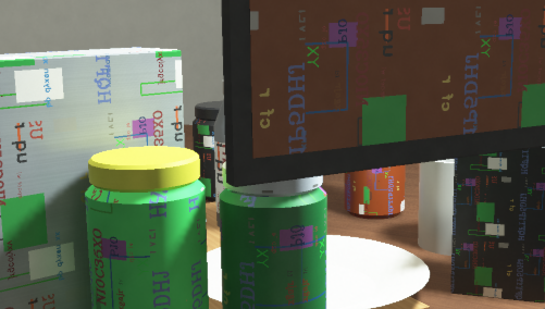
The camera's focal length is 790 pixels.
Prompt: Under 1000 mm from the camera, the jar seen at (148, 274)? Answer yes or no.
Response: Yes

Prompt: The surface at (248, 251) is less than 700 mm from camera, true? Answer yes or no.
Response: Yes

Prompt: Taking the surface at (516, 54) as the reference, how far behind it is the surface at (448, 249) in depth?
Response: Approx. 321 mm

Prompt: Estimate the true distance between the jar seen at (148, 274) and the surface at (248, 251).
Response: Approx. 56 mm

